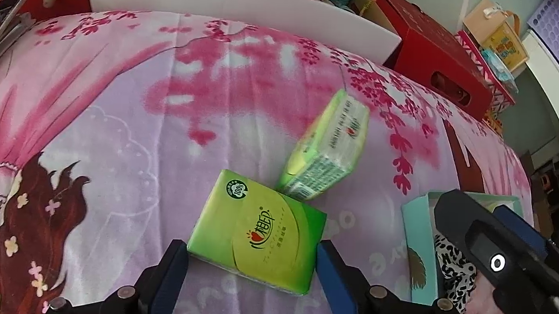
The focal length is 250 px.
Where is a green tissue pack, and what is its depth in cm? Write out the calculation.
Location: (251, 230)
Edges: (202, 209), (315, 258)
Size in the image = √((315 − 202)² + (258 − 209)²) = 123 px
True size ≈ 6.2 cm
Depth = focal length × true size ÷ size in the image = 250 × 6.2 ÷ 123 = 12.6 cm
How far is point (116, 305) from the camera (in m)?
0.07
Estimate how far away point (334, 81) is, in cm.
21.0
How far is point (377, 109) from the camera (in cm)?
21.0
